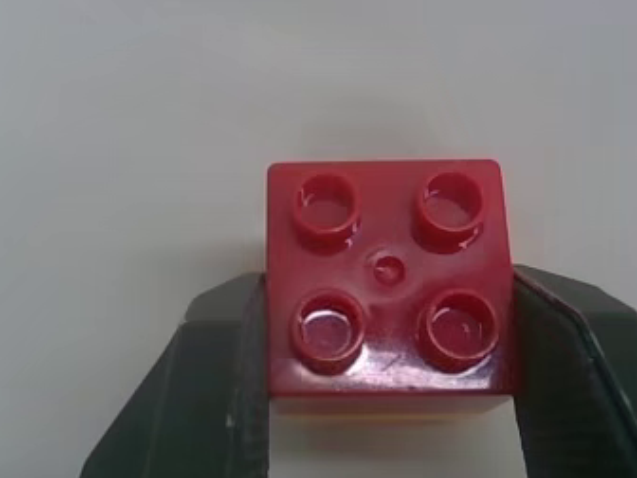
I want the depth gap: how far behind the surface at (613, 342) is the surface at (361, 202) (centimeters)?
About 2.6 centimeters.

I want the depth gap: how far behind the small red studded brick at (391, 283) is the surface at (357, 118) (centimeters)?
About 2.9 centimeters.

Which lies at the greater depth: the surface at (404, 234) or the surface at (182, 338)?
The surface at (404, 234) is more distant.

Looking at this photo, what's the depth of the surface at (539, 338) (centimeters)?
It's about 8.5 centimeters away.

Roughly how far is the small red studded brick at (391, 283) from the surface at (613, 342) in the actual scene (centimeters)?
Close to 3.1 centimeters.

